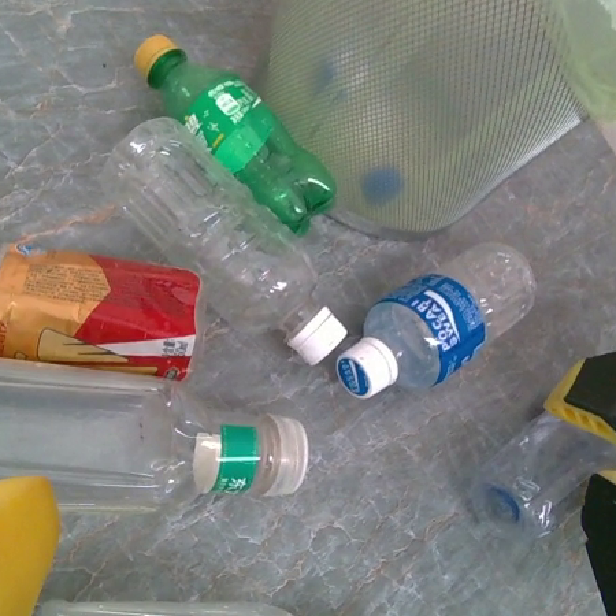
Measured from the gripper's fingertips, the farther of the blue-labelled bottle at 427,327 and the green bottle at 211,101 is the green bottle.
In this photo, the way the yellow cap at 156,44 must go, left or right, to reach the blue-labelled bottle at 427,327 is right.
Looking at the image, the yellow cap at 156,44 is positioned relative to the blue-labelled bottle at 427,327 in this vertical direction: up.
